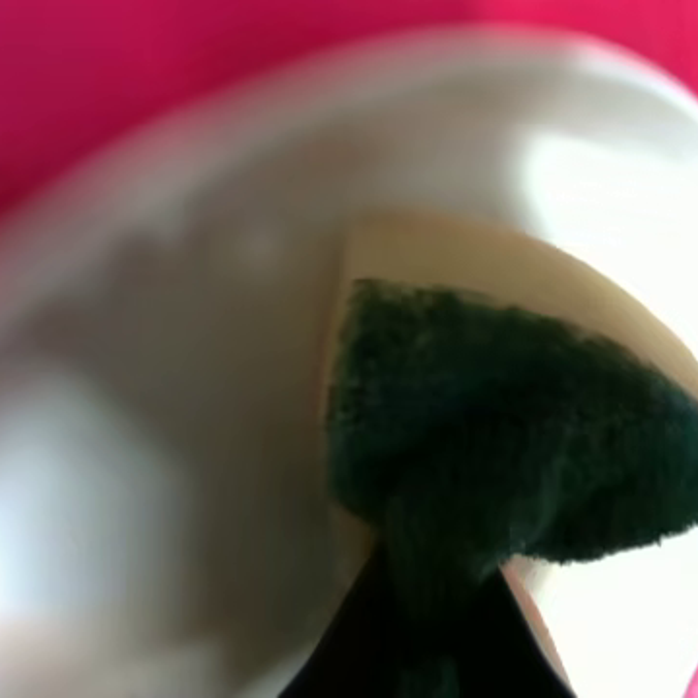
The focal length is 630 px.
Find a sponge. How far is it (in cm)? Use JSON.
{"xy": [534, 433], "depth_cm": 8.0}
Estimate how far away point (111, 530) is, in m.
0.07
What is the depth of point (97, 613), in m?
0.08
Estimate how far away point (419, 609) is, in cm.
7.5
